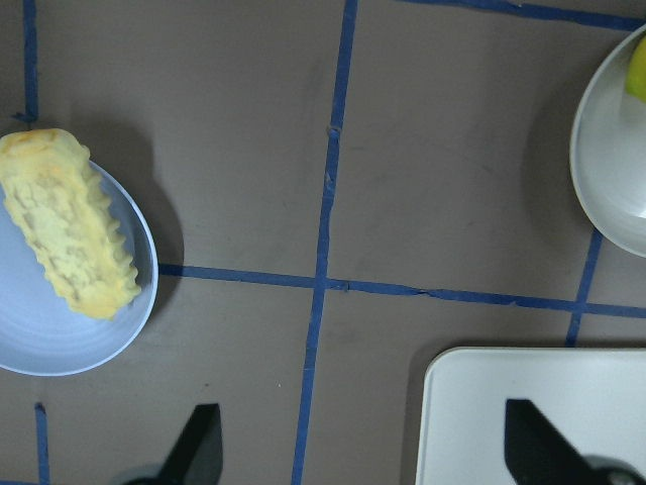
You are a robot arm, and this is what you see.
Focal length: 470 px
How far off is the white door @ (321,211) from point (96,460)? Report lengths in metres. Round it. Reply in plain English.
No white door in view, so I can't say.
Tell me how far into the scene the plate @ (50,345) sits, measured from the camera. Report lengths in metres. Round it. Reply in plain English.
In this image, the depth of the plate @ (50,345) is roughly 0.41 m.
